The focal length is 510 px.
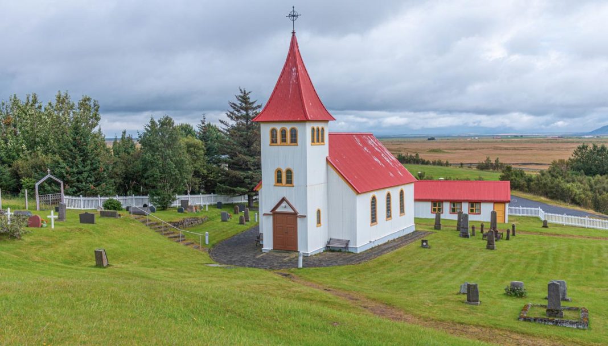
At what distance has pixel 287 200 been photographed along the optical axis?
97.3 ft

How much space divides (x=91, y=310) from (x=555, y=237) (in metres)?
34.5

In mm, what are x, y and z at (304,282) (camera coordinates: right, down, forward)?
(12, 4788, 22297)

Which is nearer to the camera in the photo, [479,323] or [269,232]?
[479,323]

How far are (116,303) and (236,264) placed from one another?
566 inches

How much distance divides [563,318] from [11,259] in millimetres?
19983

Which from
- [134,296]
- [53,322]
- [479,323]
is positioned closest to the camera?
[53,322]

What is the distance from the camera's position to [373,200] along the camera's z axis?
32781mm

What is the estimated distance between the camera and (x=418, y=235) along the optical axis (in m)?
37.7

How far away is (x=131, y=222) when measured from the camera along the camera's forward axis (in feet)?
106

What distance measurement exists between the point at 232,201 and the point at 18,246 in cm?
3102

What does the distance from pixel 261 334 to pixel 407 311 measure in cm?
664

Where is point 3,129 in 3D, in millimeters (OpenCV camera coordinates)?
(-34733, -5060, 59062)

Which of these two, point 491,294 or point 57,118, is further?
point 57,118

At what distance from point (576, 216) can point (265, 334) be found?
4274 centimetres

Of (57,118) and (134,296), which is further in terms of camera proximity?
(57,118)

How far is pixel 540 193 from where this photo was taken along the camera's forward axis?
222 ft

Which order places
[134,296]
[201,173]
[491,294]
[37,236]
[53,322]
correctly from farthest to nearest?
[201,173] → [37,236] → [491,294] → [134,296] → [53,322]

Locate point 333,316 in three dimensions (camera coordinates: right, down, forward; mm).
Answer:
(832, 4012, 14250)

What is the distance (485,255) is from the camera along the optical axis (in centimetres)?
2989

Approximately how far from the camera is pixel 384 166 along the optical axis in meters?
37.2

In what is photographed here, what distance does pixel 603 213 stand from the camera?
62.3 m

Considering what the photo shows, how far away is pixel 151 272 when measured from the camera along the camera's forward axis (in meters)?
20.8
